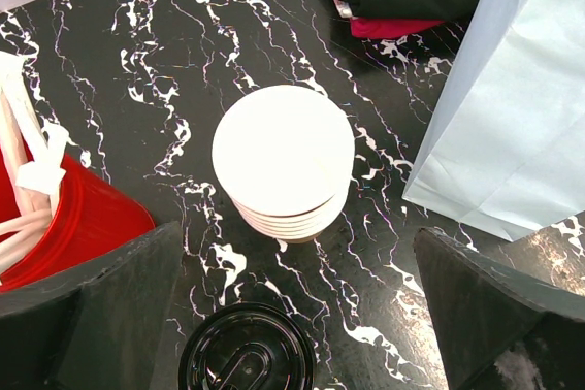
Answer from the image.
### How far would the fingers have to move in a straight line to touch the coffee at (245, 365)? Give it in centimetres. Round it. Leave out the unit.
17

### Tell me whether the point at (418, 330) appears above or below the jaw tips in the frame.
below

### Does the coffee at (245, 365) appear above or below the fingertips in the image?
below

